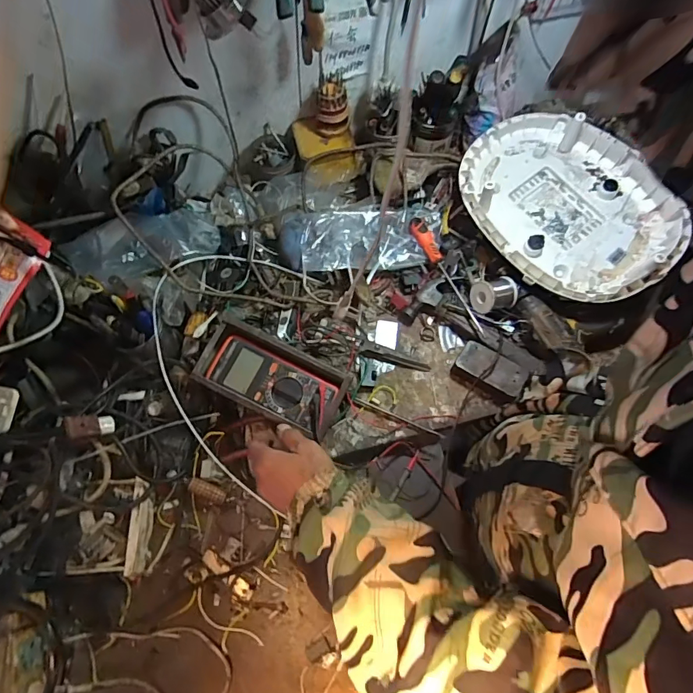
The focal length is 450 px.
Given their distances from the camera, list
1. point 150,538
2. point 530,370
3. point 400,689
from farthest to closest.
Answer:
point 530,370 → point 150,538 → point 400,689

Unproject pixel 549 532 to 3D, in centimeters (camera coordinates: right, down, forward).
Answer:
(18.8, 17.2, 41.1)

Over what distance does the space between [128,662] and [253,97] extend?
0.831 meters

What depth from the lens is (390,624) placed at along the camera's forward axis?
13.62 inches

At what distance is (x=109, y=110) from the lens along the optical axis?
705mm

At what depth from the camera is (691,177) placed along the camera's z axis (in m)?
0.331

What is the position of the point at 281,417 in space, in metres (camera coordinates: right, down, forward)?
(-0.089, 0.097, 0.602)

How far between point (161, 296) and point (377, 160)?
422mm

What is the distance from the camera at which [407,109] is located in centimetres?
77.2

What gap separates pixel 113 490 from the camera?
0.590 m

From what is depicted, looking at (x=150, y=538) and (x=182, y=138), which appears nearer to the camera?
(x=150, y=538)

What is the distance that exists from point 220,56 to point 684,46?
23.61 inches

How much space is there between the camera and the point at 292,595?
57.7cm

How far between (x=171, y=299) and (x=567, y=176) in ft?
2.159

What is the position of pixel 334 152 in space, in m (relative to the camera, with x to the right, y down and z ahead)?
(-0.021, -0.320, 0.755)

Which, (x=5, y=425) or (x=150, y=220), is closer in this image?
(x=5, y=425)

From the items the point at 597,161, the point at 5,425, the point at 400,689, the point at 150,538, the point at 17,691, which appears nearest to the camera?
the point at 400,689

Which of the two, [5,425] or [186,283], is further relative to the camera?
[186,283]

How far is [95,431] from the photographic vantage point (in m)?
0.560

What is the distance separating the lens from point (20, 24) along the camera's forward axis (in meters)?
0.566

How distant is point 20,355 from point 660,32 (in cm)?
73.4

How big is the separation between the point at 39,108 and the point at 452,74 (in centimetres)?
62.5

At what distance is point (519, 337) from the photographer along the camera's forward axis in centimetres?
69.9
